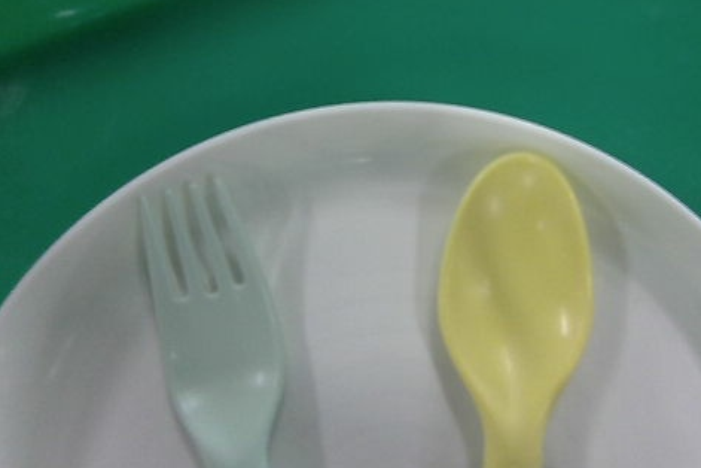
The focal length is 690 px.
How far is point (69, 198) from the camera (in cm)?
16.0
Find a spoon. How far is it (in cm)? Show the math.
Location: (515, 289)
Opposite edges: (441, 329), (590, 329)
Size in pixels = 590 - 441 = 149 px
True size ≈ 3.2 cm
Distance from the camera = focal length × true size / size in pixels = 690 × 3.2 / 149 = 14.8 cm
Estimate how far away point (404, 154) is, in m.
0.155
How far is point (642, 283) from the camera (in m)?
0.158
